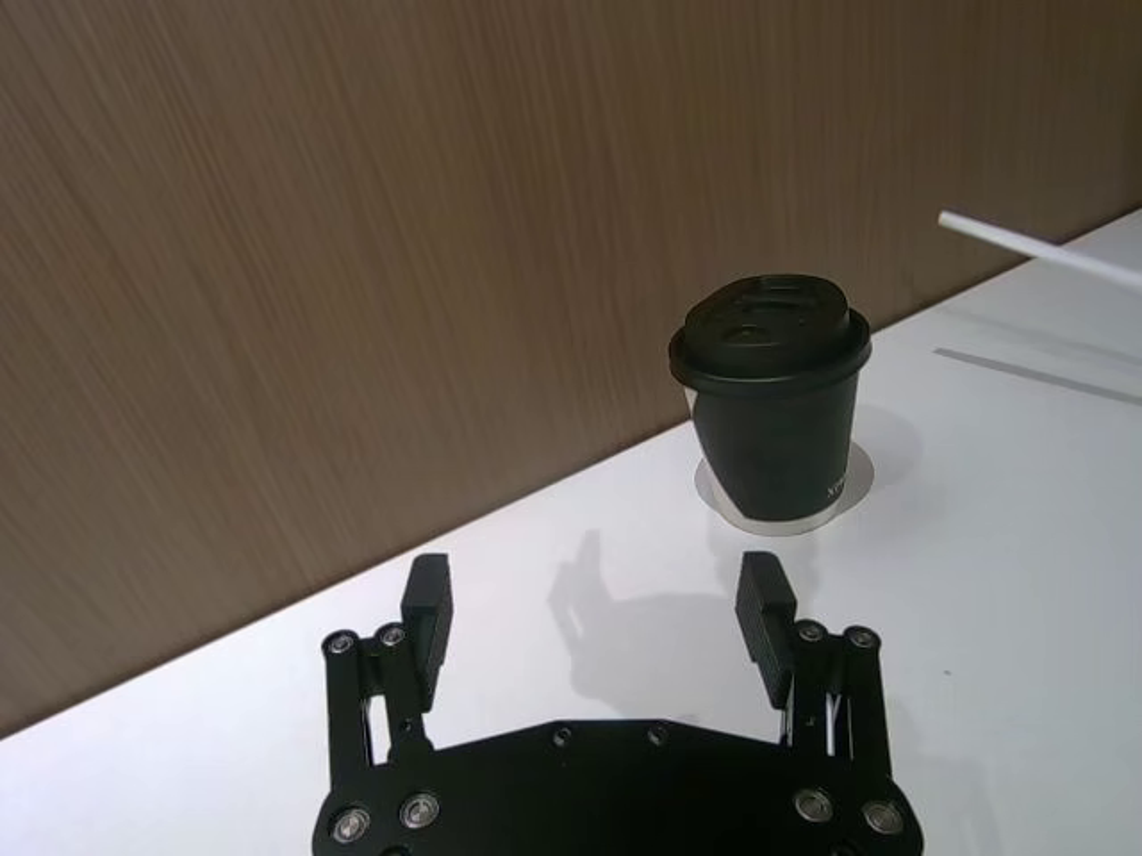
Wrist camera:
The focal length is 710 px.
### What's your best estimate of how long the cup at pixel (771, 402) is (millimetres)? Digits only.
117

